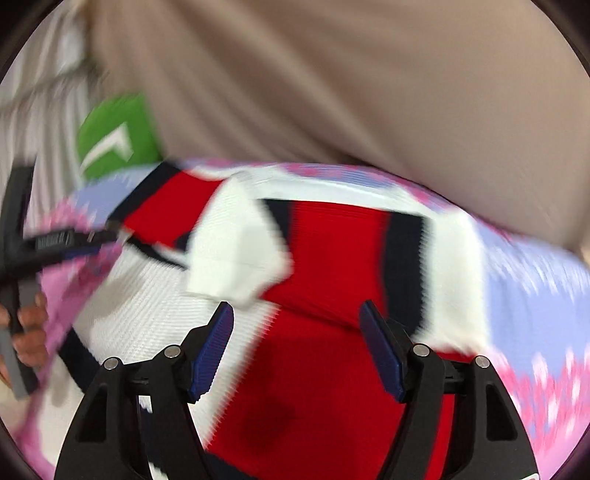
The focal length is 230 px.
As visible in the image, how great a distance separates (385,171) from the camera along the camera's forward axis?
1.057 feet

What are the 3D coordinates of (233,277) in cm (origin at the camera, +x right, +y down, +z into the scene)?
(-5.7, 2.7, 20.5)

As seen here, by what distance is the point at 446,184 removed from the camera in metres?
0.267

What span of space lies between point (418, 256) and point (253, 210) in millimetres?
177

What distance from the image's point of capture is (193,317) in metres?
0.184

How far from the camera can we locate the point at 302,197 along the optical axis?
0.277 meters

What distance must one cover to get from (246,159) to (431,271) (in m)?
0.384

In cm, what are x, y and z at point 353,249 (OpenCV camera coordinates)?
(5.5, 0.1, 21.4)

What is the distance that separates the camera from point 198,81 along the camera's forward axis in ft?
1.008

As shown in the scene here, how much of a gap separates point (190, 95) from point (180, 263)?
341mm

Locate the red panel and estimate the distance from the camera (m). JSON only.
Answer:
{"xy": [325, 388], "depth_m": 0.144}

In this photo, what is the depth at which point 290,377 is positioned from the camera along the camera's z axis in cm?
15.1

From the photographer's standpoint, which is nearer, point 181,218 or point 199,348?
point 199,348

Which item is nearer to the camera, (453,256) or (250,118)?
(453,256)

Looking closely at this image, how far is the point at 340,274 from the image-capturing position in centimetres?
19.6

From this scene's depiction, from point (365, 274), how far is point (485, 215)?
0.251 m

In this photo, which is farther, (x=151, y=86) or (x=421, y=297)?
(x=151, y=86)

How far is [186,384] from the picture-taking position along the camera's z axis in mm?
60
